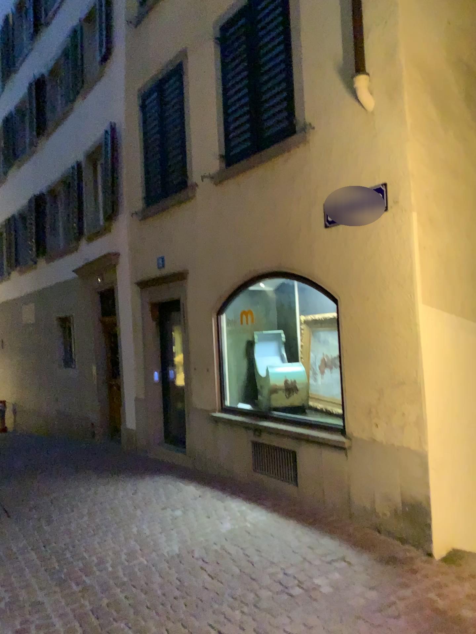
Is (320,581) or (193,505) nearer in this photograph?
(320,581)

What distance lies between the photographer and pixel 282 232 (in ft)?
15.9

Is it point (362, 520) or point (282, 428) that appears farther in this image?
point (282, 428)

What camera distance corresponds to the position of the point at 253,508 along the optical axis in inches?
188

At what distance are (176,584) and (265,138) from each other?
382 cm

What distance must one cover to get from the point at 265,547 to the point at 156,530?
103 cm

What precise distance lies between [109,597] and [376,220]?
3145 millimetres

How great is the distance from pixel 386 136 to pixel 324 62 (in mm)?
1042

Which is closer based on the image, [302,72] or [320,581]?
[320,581]

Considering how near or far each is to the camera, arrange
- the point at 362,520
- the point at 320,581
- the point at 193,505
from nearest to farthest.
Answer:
1. the point at 320,581
2. the point at 362,520
3. the point at 193,505

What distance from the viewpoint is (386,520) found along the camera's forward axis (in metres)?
3.83

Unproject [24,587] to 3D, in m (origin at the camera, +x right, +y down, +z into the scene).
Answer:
(-1.43, 1.86, 3.53)

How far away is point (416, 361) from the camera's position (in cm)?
367

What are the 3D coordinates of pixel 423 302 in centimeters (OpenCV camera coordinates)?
(136, -6, 382)

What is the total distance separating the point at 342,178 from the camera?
4.23 m

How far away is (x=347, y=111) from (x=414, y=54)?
24.0 inches

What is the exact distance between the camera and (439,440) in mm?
3652

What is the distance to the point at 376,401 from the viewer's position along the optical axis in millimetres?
3945

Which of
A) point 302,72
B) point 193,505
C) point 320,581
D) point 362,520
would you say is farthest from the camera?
point 193,505

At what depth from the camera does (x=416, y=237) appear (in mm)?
3898

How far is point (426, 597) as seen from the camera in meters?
3.02

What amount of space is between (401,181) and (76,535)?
12.7 feet

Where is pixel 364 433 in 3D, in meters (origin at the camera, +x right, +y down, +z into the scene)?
(0.99, 0.95, 4.06)
